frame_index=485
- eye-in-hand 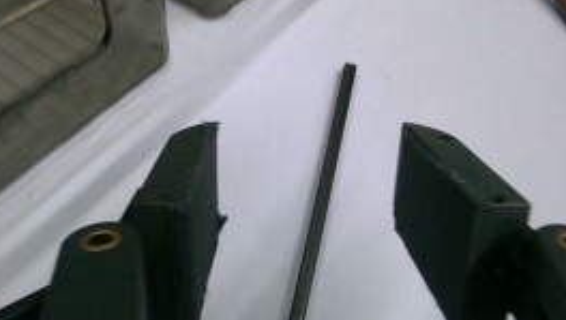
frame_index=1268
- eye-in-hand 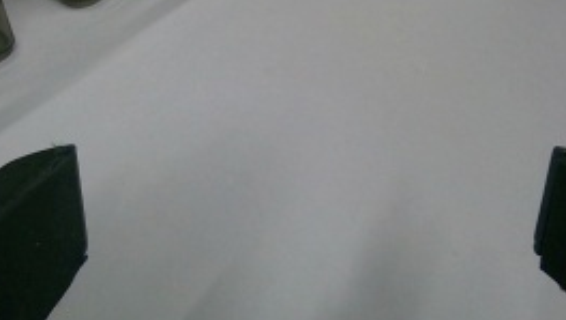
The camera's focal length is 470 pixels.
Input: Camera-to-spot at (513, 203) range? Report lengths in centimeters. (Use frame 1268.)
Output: 17.6 centimetres
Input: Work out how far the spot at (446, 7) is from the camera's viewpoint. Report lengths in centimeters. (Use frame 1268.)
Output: 25.5 centimetres
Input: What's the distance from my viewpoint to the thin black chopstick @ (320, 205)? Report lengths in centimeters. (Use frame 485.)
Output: 18.2 centimetres
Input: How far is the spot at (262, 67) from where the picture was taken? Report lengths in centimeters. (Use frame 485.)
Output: 22.4 centimetres
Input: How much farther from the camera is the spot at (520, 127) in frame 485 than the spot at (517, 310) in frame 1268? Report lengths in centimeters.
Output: 6.9 centimetres
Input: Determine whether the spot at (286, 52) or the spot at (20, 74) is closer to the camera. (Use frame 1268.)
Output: The spot at (20, 74)
